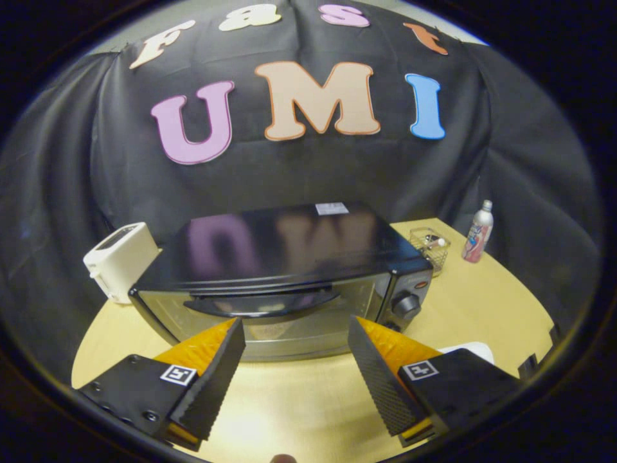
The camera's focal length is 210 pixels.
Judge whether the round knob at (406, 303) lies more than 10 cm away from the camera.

yes

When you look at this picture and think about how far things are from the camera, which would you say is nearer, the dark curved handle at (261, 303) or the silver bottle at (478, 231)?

the dark curved handle

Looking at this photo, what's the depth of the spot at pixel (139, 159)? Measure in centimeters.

~54.0 cm

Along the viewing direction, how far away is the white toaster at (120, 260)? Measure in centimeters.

~33.7 cm

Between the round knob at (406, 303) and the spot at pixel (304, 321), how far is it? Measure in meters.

~0.113 m

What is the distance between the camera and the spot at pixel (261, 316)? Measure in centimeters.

~15.7 cm

